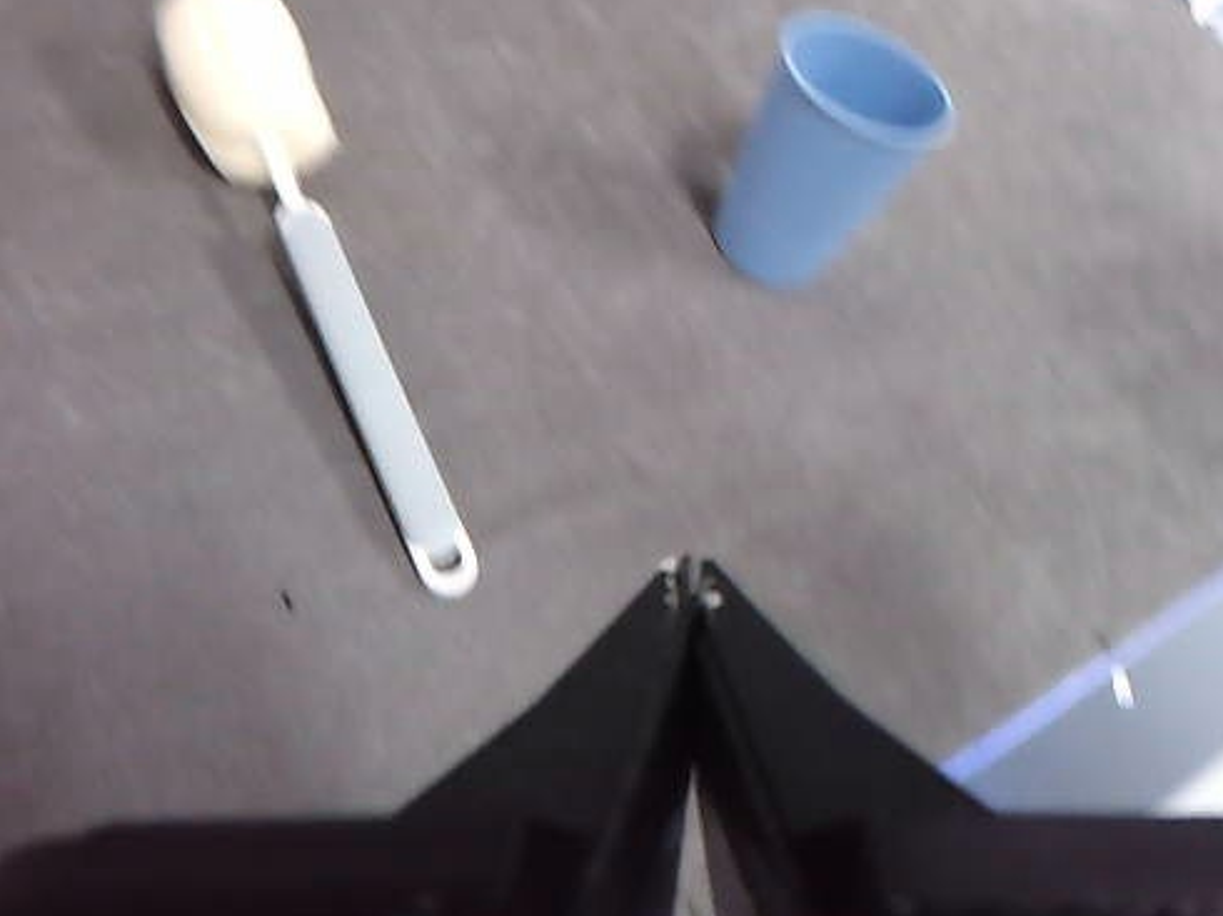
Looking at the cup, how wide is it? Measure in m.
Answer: 0.07 m
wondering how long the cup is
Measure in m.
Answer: 0.12 m
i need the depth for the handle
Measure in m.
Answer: 0.38 m
